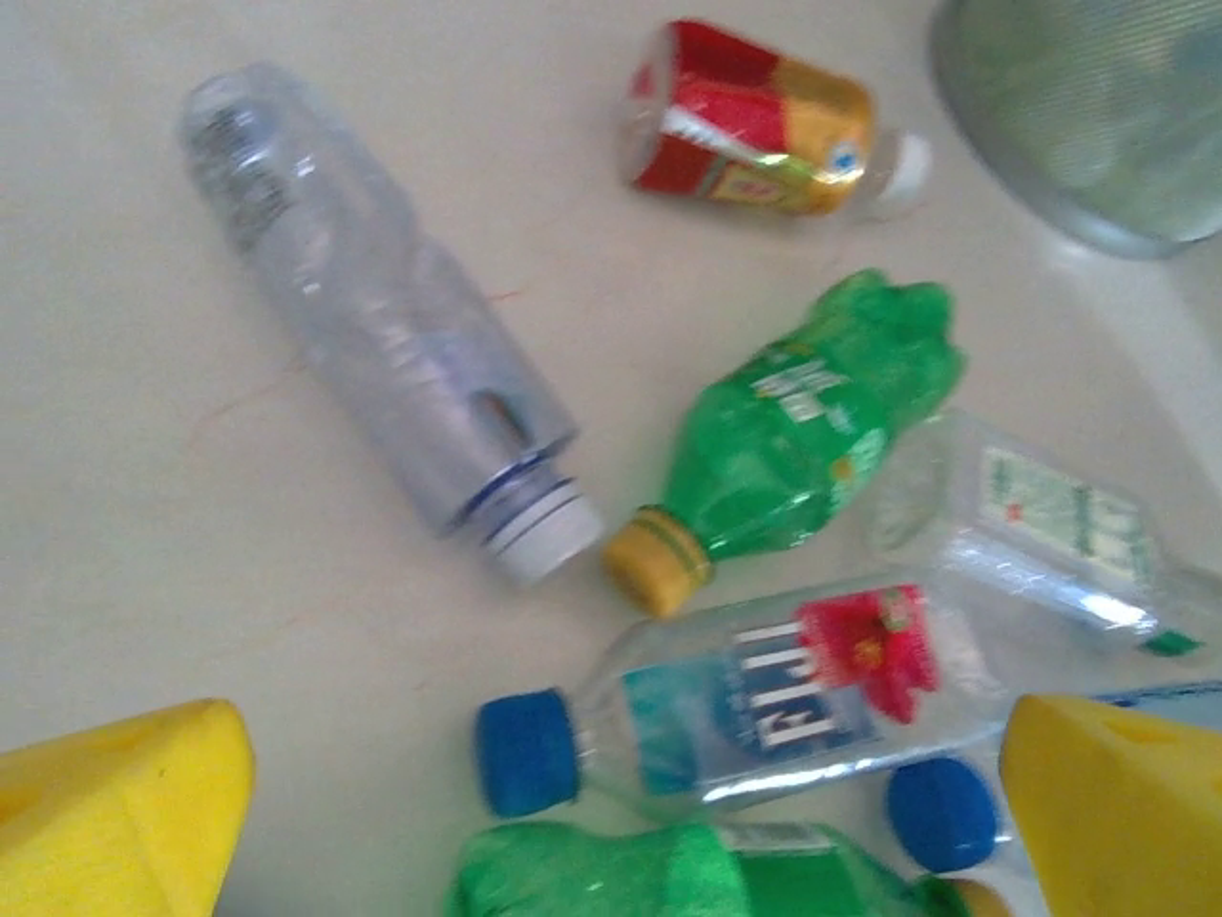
- Provide the 3D position vector of the red flower label in the camera's frame, axes x right, y down, z forward, in cm.
= 8.0, 5.8, 22.3
- where is the red-and-gold bottle relative to the camera? answer as x, y, z in cm, using x right, y down, z forward.
= 5.5, -12.9, 29.0
